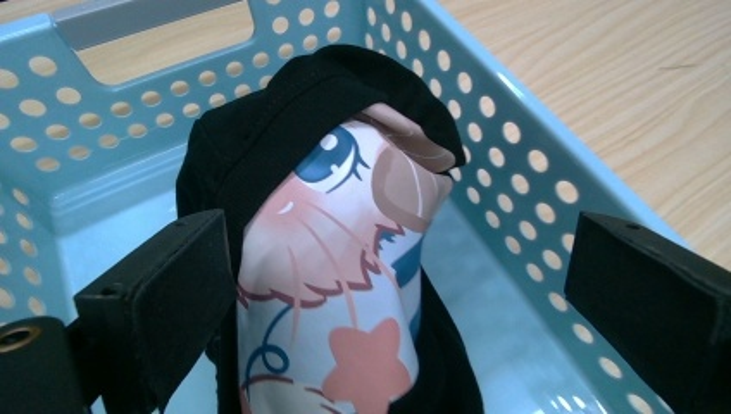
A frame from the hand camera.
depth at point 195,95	20 cm.
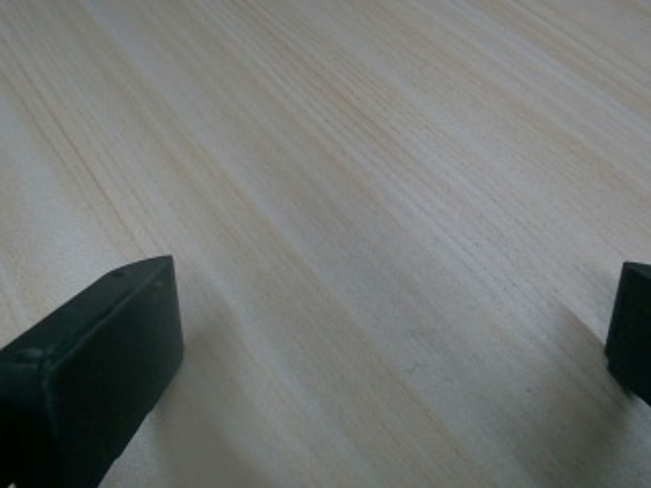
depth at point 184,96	14 cm.
